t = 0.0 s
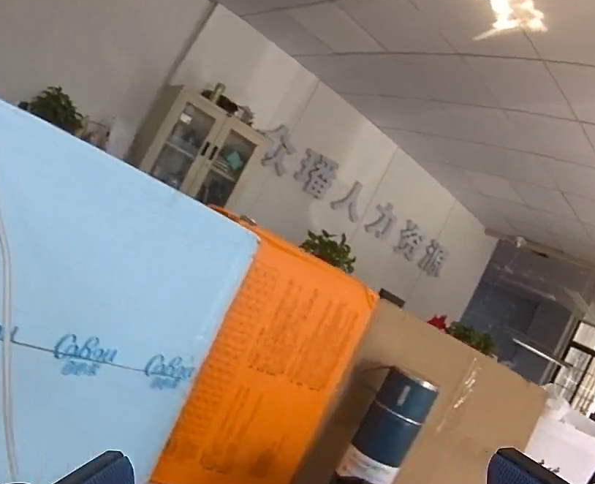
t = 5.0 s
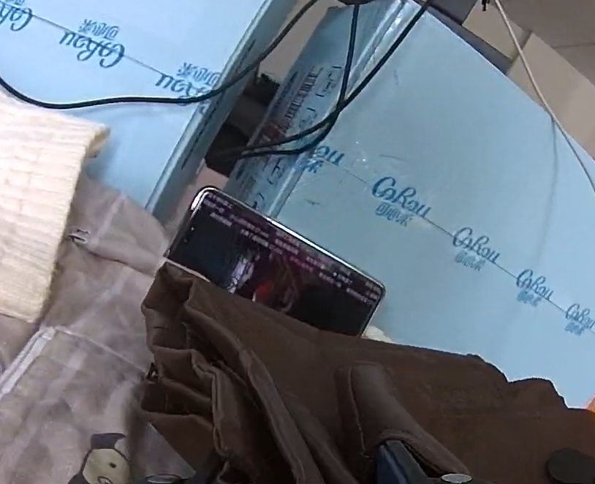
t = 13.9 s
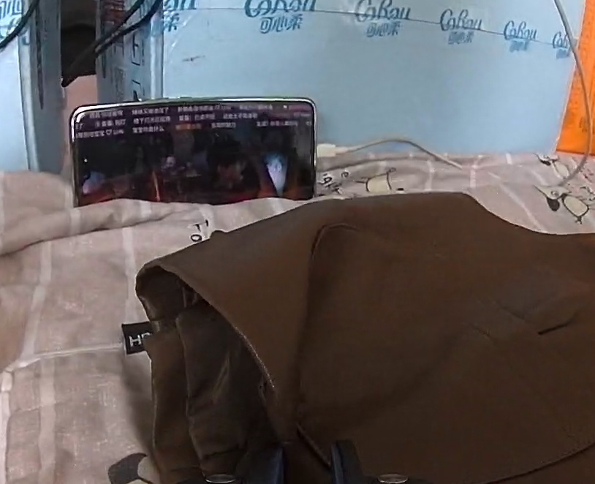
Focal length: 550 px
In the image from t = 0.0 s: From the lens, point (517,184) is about 4.50 metres away.
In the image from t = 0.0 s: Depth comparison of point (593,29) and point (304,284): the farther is point (593,29).
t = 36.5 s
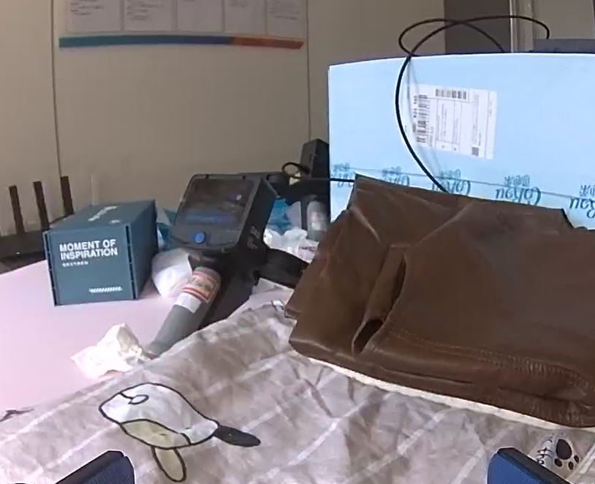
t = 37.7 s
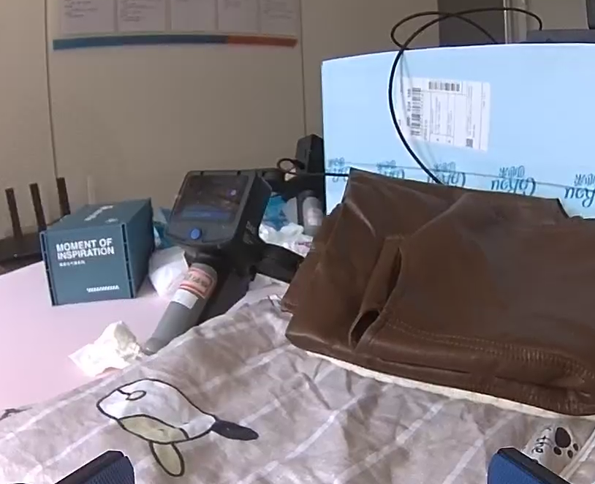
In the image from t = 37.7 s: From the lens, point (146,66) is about 1.92 metres away.
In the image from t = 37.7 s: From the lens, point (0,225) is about 1.56 metres away.
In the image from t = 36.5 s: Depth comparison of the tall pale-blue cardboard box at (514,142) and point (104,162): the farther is point (104,162).
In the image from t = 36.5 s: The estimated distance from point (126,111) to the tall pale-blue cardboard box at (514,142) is 1.64 metres.
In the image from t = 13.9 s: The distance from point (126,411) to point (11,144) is 0.21 metres.
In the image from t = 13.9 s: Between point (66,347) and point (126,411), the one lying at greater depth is point (66,347).
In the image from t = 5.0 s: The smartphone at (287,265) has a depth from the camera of 0.39 metres.
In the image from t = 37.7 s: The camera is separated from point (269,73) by 2.31 metres.
